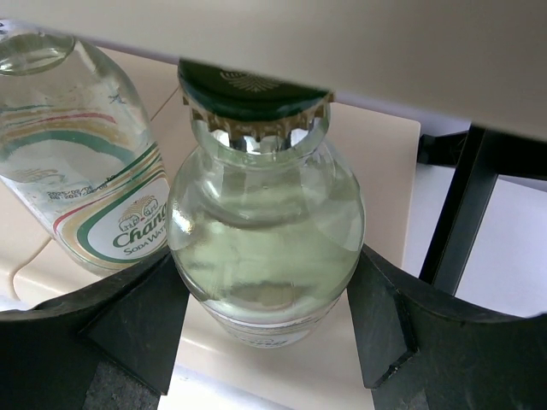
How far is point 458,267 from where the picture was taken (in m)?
0.164

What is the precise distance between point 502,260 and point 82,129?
0.282 meters

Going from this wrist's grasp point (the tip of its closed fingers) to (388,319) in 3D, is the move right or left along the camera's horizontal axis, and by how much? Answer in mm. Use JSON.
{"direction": "right", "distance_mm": 32}

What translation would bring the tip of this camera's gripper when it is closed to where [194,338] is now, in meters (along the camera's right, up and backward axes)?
(-0.042, -0.056, -0.034)

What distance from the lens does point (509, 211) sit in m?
0.279

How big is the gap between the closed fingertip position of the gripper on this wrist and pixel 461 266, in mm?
96

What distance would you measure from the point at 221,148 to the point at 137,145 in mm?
88

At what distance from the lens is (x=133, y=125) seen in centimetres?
14.2

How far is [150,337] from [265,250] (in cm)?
4.4

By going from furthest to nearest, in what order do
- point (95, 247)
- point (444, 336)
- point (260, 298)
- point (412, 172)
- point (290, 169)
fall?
point (412, 172) > point (95, 247) > point (260, 298) > point (290, 169) > point (444, 336)

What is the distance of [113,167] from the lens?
138 mm

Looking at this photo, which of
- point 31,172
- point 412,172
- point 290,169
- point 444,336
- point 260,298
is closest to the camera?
point 444,336

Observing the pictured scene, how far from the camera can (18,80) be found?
11.0 centimetres

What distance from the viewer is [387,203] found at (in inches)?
9.75

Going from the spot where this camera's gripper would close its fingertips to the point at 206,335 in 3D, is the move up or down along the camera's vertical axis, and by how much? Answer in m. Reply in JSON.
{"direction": "down", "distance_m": 0.054}

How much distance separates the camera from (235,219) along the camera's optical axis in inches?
3.50

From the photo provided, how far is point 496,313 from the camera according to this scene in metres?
0.070

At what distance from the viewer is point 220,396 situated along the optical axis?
19.0cm

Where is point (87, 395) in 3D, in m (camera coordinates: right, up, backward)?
(-0.042, -0.042, -0.072)

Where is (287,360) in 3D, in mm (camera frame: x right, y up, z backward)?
(4, -85, -180)

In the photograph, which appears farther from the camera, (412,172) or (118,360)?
(412,172)

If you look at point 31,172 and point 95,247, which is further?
point 95,247

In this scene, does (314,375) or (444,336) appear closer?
(444,336)

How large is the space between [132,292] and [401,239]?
0.187 metres

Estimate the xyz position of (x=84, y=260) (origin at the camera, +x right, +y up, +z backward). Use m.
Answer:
(-0.102, -0.030, -0.174)

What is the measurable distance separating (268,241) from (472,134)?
132 millimetres

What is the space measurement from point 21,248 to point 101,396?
0.184m
